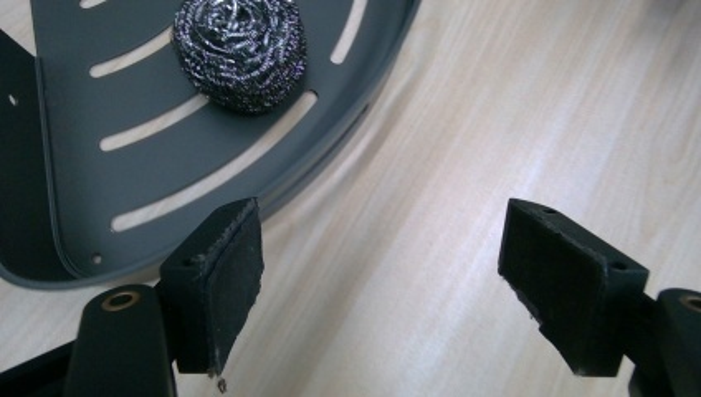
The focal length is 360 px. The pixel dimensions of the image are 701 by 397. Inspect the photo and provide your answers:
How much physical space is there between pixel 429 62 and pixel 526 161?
0.079 m

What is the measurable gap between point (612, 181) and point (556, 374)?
111 millimetres

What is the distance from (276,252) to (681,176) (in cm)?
23.6

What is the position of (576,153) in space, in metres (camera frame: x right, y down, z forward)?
(0.129, -0.026, 0.204)

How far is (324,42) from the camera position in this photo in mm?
199

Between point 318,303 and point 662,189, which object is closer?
point 318,303

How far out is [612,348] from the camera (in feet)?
0.229

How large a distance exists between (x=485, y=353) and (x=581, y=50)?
190 millimetres

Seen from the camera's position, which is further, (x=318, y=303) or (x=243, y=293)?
(x=318, y=303)

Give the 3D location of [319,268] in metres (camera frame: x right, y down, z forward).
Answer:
(-0.015, 0.034, 0.173)

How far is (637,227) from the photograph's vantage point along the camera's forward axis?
198 mm

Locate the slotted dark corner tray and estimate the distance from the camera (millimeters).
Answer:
[73, 176], 170 millimeters

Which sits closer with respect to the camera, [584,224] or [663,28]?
[584,224]

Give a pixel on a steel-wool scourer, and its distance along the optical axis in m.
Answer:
(240, 55), 0.154 m

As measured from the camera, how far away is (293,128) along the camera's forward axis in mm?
186

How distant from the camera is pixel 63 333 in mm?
154

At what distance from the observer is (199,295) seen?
0.066 meters

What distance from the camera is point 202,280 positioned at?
0.218ft

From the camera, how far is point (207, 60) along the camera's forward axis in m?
0.153
